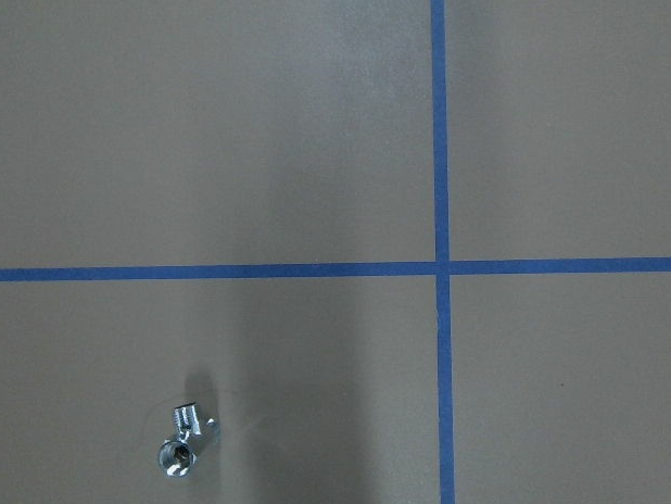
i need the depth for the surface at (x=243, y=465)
38.0cm
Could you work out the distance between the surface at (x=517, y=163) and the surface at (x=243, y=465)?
30.5cm
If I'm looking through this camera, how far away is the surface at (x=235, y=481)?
38.0cm
